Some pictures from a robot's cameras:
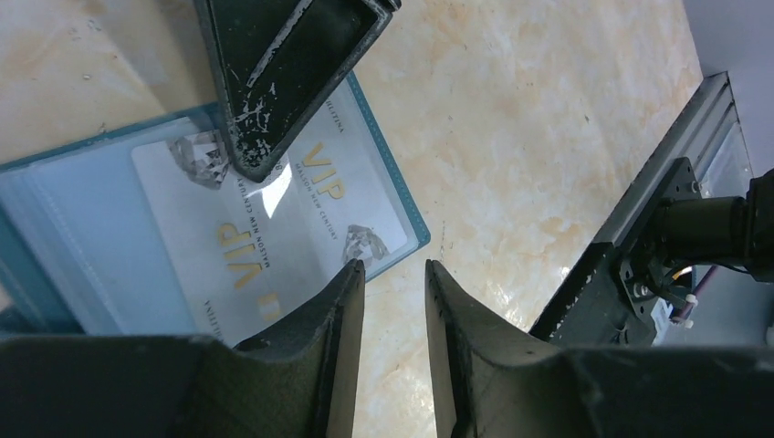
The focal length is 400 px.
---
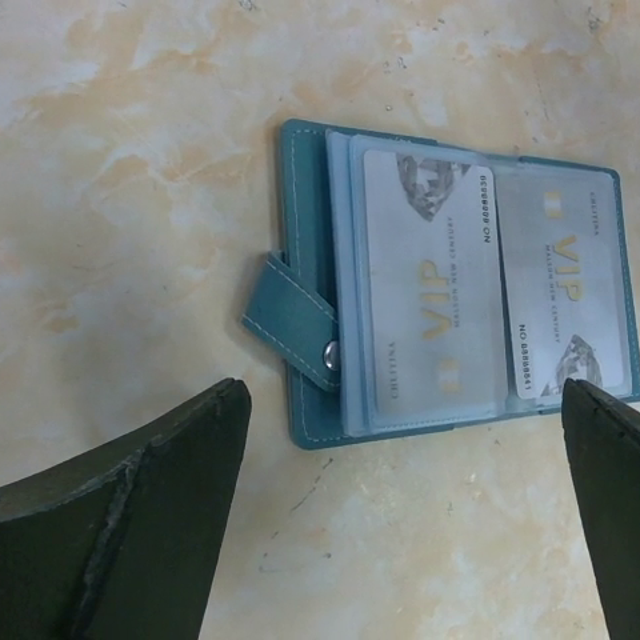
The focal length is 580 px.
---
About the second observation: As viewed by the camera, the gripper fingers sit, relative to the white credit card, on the left.
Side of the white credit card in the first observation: left.
